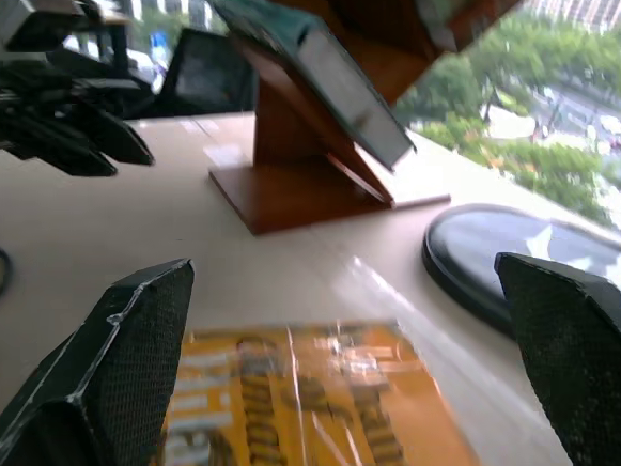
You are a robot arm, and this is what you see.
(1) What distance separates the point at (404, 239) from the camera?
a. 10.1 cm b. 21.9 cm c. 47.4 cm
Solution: c. 47.4 cm
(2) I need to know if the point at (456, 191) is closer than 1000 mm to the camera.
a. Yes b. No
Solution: a. Yes
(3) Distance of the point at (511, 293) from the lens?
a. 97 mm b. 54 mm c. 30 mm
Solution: a. 97 mm
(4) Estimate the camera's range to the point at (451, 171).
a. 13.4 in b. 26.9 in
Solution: b. 26.9 in
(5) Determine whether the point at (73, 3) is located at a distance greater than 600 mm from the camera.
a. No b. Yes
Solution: a. No
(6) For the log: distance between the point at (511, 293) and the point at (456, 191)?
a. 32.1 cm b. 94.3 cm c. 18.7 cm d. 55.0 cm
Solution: d. 55.0 cm
